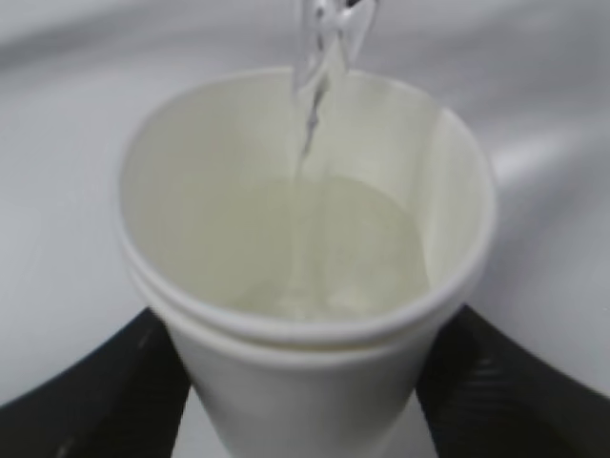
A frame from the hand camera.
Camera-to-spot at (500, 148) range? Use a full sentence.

The picture puts the spot at (500, 148) at a depth of 24.2 centimeters.

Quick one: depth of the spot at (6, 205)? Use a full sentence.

The z-distance from the camera to the spot at (6, 205) is 26.0 centimeters.

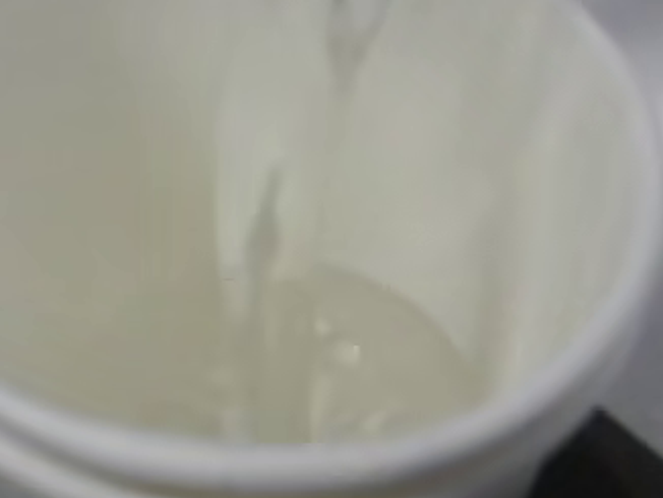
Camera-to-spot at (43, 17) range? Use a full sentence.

The picture puts the spot at (43, 17) at a depth of 10.0 centimeters.

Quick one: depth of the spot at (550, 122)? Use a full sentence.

The z-distance from the camera to the spot at (550, 122) is 9.7 centimeters.

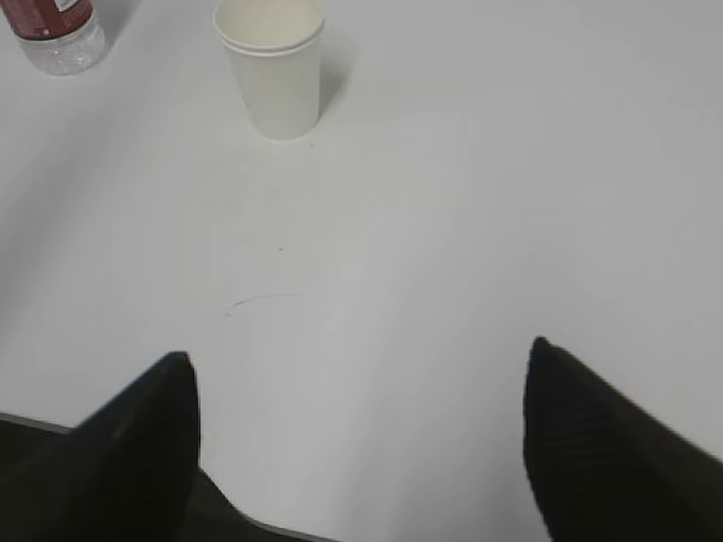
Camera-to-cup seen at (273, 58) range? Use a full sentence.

The picture puts the cup seen at (273, 58) at a depth of 39.5 centimeters.

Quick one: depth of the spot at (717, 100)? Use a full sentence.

The z-distance from the camera to the spot at (717, 100) is 49.1 centimeters.

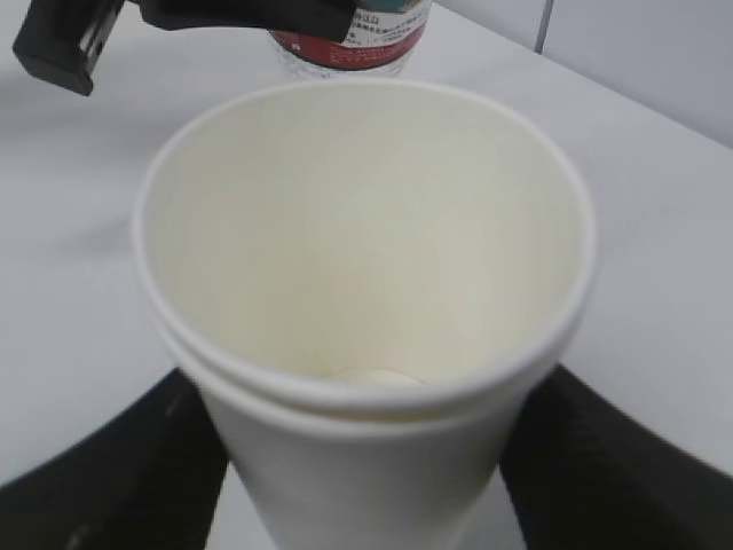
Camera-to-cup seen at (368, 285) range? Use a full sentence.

The picture puts the cup seen at (368, 285) at a depth of 13.5 centimeters.

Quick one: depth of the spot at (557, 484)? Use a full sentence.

The z-distance from the camera to the spot at (557, 484) is 8.8 centimeters.

